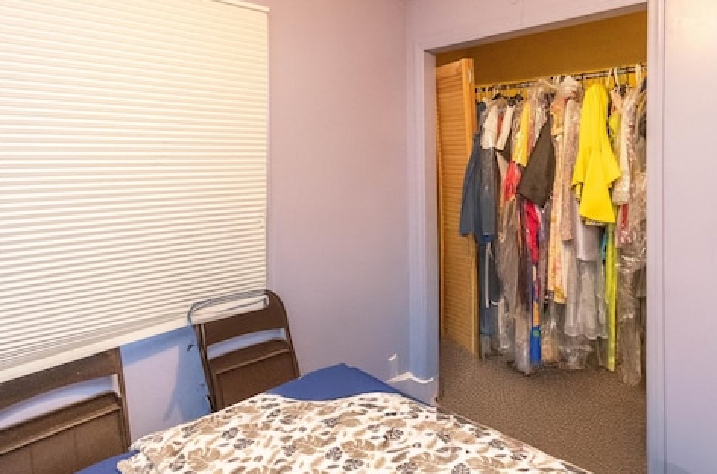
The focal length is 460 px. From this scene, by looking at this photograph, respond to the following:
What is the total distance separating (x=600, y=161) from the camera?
2219 mm

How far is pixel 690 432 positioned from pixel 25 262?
2394mm

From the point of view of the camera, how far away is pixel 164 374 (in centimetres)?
191

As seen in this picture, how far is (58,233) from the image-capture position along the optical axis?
1565mm

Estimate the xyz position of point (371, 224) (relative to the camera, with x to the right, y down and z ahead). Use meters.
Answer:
(0.08, -0.07, 2.53)

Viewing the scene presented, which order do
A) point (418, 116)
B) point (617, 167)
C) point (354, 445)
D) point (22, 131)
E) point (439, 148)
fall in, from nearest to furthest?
point (354, 445) → point (22, 131) → point (617, 167) → point (418, 116) → point (439, 148)

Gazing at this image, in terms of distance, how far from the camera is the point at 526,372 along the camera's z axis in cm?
293

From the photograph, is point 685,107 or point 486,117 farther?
point 486,117

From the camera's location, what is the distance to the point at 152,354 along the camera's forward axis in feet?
6.14

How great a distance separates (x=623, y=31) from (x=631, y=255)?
5.32ft

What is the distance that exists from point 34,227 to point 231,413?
833 millimetres

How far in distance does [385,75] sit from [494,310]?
5.67 feet

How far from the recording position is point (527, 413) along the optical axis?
2.55 metres

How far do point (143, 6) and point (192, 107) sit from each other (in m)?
0.36

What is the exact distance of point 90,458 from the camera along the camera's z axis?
1601mm

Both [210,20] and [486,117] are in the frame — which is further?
[486,117]

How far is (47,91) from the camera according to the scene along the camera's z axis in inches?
59.4

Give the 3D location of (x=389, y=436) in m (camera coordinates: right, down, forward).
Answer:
(0.09, 0.54, 1.27)

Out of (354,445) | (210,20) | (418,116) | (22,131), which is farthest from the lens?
(418,116)

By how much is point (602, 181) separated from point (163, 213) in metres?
2.01

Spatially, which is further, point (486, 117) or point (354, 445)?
point (486, 117)

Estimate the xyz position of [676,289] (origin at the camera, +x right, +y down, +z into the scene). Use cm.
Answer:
(123, 20, 166)

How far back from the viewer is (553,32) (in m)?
3.22
